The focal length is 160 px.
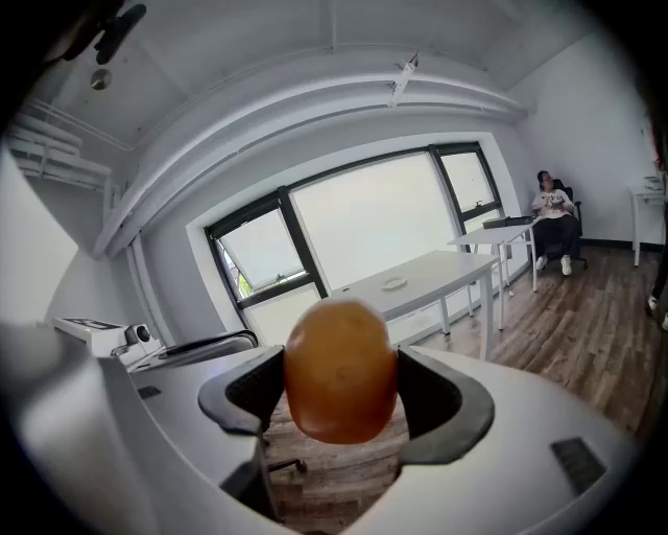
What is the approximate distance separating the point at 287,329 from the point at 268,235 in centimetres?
94.6

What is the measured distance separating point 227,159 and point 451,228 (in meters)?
2.033

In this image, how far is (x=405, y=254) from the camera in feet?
4.377

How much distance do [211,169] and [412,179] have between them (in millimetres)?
1695

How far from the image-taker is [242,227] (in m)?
1.309

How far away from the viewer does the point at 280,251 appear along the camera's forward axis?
53.18 inches

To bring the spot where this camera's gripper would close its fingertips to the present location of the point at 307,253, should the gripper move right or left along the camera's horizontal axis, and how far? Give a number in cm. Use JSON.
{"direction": "left", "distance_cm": 22.9}

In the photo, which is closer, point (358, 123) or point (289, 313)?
point (358, 123)

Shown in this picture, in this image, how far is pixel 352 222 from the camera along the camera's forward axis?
128.0 cm

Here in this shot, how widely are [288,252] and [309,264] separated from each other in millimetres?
223

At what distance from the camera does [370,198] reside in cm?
124.5

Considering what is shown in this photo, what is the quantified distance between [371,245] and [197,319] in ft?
5.821

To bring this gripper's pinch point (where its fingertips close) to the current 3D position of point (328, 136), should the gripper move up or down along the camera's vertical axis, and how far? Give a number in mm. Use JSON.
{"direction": "up", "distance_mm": 1011}

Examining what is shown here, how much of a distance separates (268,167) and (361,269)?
109.4cm

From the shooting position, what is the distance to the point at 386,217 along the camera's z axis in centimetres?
127.4

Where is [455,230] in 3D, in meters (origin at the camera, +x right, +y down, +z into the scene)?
(1.176, -0.338, 1.311)

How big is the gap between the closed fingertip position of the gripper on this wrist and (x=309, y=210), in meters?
1.286

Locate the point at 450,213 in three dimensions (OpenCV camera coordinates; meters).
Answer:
(1.102, -0.492, 1.281)

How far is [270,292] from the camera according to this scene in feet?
4.557

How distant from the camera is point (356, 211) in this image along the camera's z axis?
1.264 metres

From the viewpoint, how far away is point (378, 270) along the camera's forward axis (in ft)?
4.450

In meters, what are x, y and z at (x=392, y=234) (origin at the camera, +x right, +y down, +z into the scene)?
(0.493, -0.261, 1.299)

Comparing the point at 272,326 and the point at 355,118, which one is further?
the point at 272,326

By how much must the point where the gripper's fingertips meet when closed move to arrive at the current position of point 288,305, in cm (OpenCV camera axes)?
(-44.2, 33.6, 134.0)

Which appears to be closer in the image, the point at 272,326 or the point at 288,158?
the point at 288,158
